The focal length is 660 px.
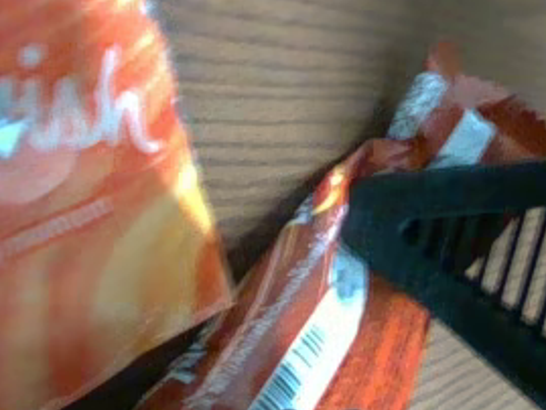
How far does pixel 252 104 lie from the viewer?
13.7cm

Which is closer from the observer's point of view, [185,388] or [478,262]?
[185,388]

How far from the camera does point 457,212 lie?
13.6 cm

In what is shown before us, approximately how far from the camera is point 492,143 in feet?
0.505

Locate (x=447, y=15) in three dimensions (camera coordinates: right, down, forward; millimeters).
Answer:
(54, -58, 200)

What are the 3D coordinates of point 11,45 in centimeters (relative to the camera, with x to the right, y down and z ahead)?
(-2.5, -1.5, 6.6)

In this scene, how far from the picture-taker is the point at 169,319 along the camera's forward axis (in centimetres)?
8.4

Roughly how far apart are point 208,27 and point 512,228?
76mm

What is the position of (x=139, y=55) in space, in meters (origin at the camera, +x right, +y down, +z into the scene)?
(-0.015, -0.017, 0.078)

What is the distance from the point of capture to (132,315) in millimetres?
79

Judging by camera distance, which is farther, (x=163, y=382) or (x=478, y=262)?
(x=478, y=262)

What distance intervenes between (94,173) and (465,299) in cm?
8.8

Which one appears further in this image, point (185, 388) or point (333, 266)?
point (333, 266)

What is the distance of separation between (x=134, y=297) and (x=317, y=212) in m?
0.072

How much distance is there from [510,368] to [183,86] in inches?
3.30

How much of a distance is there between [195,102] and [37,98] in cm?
5.9

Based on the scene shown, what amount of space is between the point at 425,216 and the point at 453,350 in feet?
0.305

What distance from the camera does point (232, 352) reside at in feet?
0.414

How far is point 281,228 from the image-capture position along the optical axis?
0.146m

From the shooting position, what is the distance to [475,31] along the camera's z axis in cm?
21.6

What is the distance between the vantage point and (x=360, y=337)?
14.9 cm
